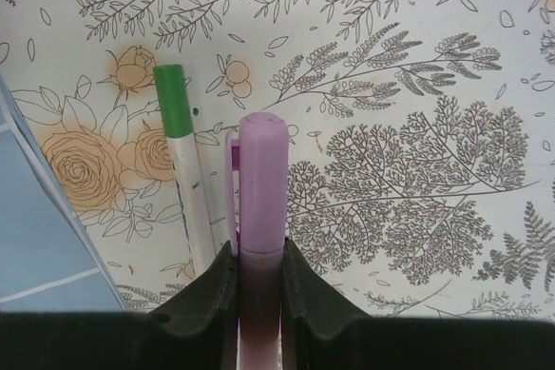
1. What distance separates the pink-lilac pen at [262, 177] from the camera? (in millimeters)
109
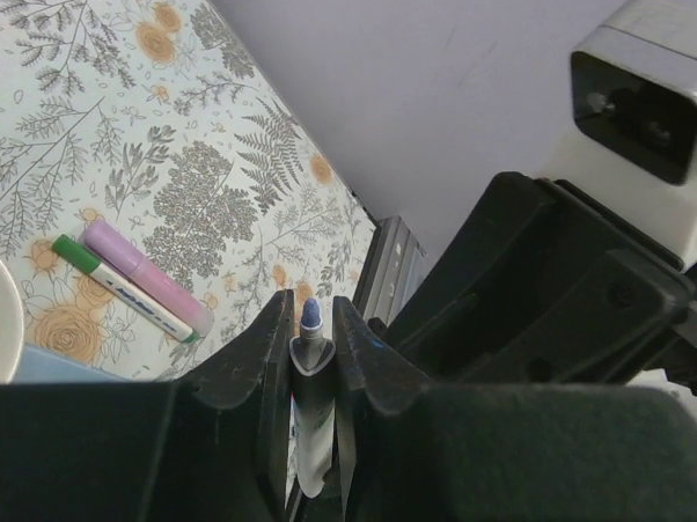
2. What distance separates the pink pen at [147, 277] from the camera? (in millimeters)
328
